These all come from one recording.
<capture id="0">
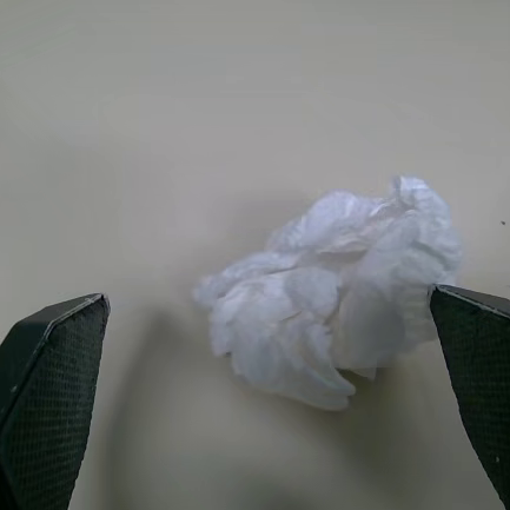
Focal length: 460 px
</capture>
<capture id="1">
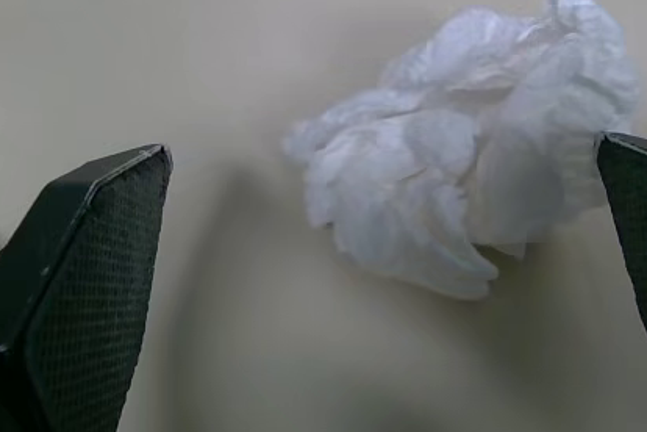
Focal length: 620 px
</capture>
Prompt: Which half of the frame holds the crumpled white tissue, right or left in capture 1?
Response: right

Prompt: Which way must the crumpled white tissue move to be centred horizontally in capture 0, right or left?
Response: left

